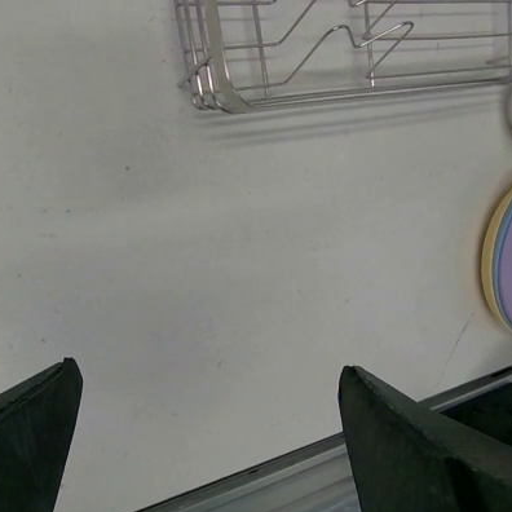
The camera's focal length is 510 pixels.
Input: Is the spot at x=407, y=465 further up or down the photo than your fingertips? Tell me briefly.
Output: In the photo, the spot at x=407, y=465 appears further down.
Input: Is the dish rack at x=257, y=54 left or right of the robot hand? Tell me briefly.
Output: The dish rack? right.
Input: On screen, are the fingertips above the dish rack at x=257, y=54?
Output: No.
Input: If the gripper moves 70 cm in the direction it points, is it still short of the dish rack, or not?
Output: no
